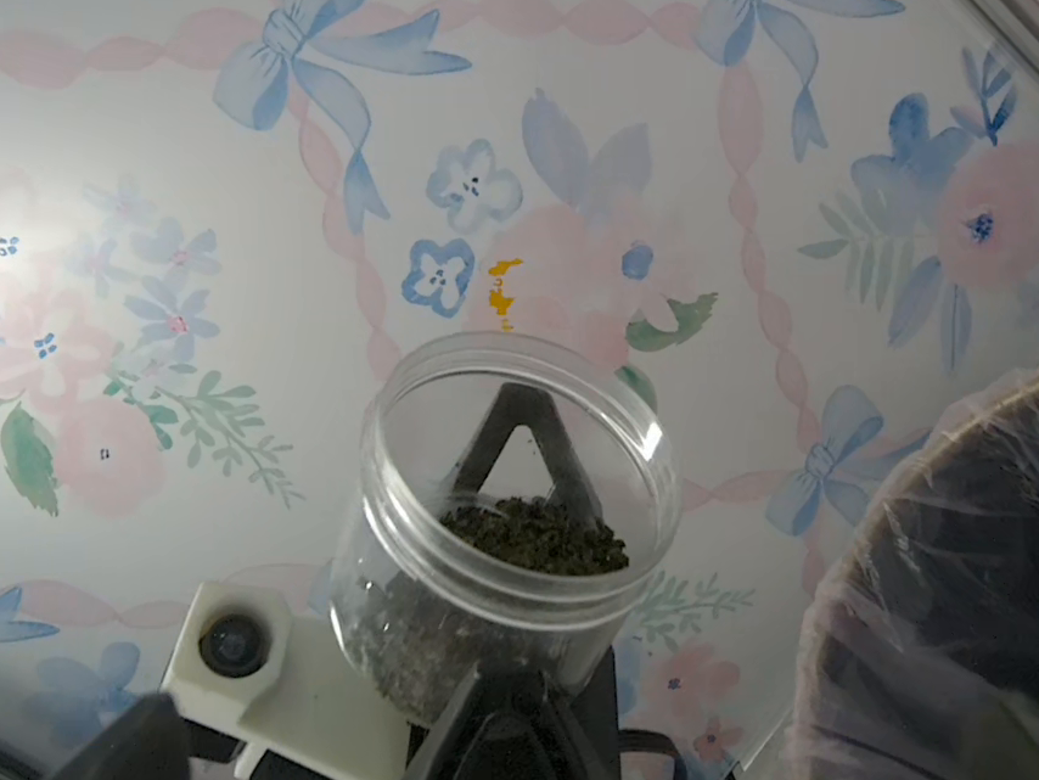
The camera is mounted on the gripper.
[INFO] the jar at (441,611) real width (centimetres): 8
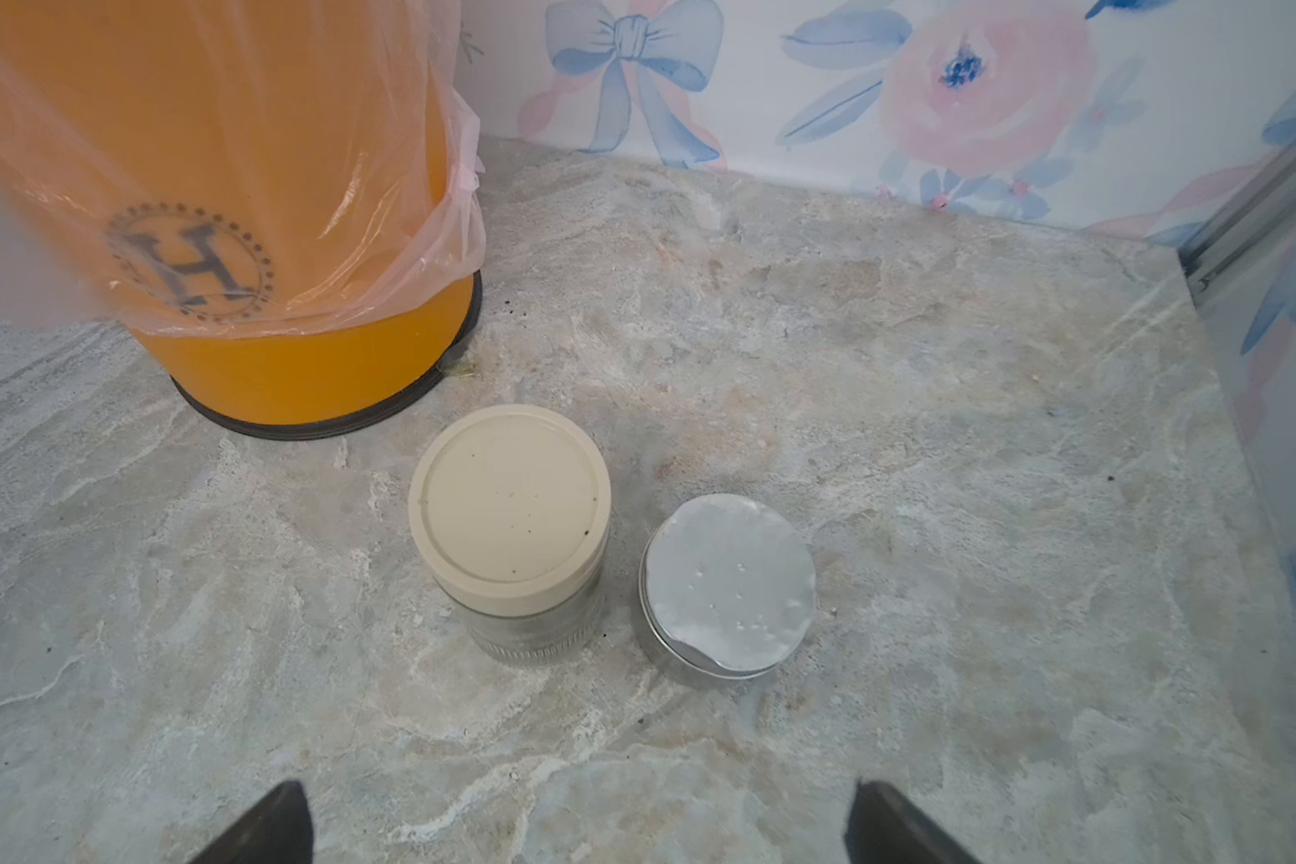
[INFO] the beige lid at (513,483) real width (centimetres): 8
